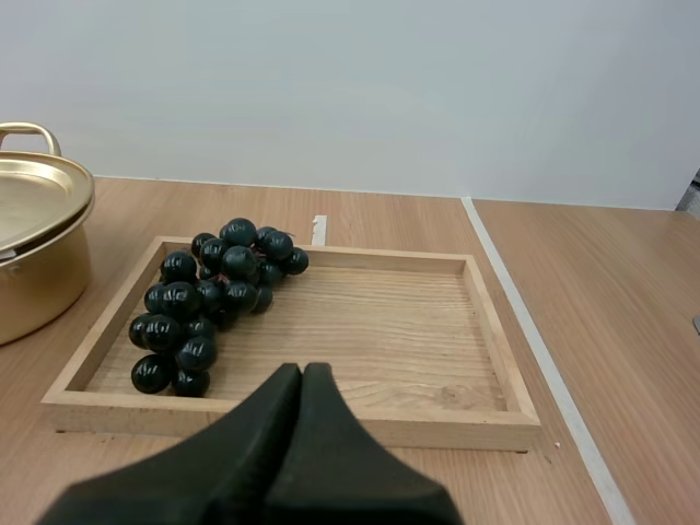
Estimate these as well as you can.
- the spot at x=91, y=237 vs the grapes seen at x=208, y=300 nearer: The grapes seen at x=208, y=300
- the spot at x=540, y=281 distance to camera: 37.1 centimetres
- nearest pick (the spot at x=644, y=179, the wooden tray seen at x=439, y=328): The wooden tray seen at x=439, y=328
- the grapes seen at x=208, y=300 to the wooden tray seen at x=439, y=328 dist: 15.8 centimetres
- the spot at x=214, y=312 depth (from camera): 26.9 centimetres
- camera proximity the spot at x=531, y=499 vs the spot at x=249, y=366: The spot at x=531, y=499
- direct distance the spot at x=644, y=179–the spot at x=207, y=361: 51.1 centimetres
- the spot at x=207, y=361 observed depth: 23.0 centimetres
